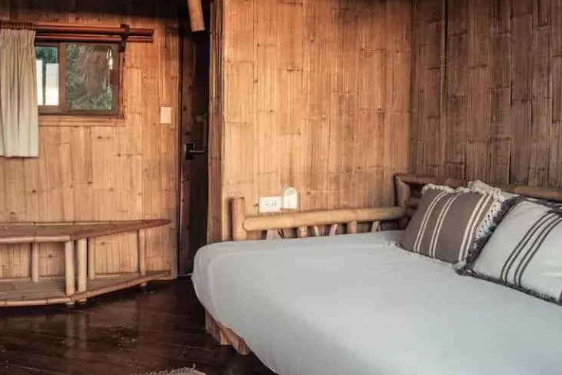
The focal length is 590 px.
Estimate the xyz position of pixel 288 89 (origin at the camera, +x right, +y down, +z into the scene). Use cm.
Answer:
(4, -60, 367)

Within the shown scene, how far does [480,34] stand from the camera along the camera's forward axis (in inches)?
140

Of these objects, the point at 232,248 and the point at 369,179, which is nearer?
the point at 232,248

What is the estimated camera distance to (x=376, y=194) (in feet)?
13.4

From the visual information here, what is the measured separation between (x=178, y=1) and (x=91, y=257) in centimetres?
211

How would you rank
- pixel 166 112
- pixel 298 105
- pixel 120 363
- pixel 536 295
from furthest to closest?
1. pixel 166 112
2. pixel 298 105
3. pixel 120 363
4. pixel 536 295

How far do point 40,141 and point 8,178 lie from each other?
1.19 ft

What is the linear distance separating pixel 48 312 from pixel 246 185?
1.58m

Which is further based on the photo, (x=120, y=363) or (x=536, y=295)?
(x=120, y=363)

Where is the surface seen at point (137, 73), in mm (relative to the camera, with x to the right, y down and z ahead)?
(-1115, -881, 4432)

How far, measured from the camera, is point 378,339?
206 cm

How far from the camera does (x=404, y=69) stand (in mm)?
4071

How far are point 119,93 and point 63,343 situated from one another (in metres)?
1.95

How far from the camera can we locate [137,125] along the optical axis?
447cm

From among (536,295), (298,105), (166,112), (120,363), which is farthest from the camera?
(166,112)

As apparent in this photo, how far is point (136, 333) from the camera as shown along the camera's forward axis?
3.53 m

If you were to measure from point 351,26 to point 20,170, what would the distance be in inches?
101

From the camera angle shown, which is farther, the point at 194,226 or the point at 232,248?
the point at 194,226

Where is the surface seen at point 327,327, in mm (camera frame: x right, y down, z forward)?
(152, 491, 2206)

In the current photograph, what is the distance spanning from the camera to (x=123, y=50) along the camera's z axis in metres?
4.33

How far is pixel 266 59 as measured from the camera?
3579mm

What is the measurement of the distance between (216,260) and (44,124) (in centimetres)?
197

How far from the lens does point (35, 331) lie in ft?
11.3
